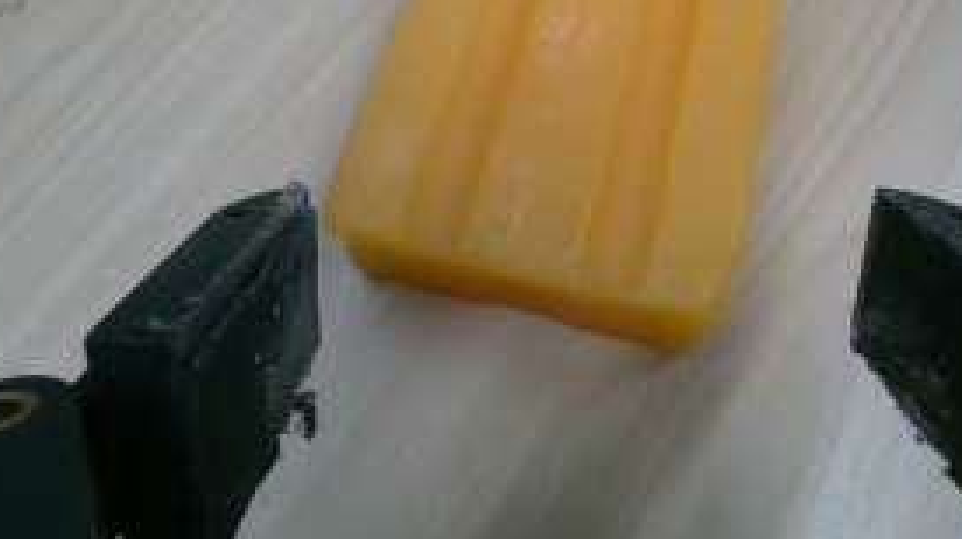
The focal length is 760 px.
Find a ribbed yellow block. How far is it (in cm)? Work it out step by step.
Pixel: (543, 180)
Opposite edges: (401, 17), (761, 107)
Span in pixels = sqrt((761 - 401)^2 + (107 - 17)^2) = 371 px
Actual span: about 6.8 cm
Distance from the camera = focal length * actual span / span in pixels = 760 * 6.8 / 371 = 13.9 cm
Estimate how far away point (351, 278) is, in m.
0.155
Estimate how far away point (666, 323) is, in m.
0.127
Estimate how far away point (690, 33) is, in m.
0.141
